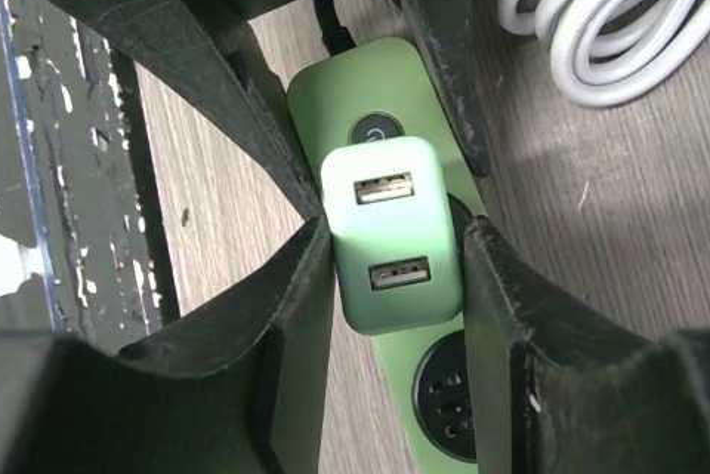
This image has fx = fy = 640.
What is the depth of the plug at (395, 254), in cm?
13.2
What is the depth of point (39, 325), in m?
0.300
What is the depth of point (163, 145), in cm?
28.0
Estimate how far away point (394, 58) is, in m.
0.201
